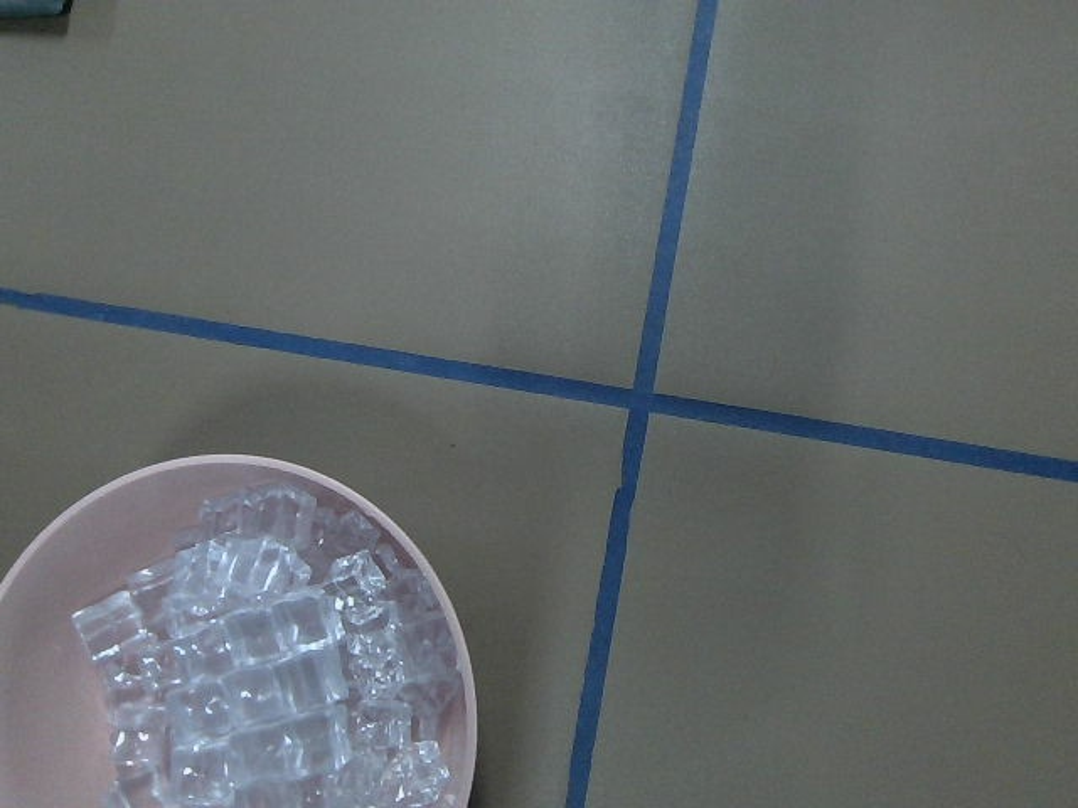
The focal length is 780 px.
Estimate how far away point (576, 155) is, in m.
0.410
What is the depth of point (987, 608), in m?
0.368
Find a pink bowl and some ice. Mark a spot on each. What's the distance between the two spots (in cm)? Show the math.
Pink bowl: at (118, 529), depth ≈ 33.1 cm
Ice: at (110, 621), depth ≈ 34.5 cm
Gap across the image ≈ 4.5 cm
Depth gap = 34.5 - 33.1 = 1.4 cm
Straight-line distance = √(gap across the image² + depth gap²) = √(4.5² + 1.4²) = 4.7 cm
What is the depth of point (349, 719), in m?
0.330
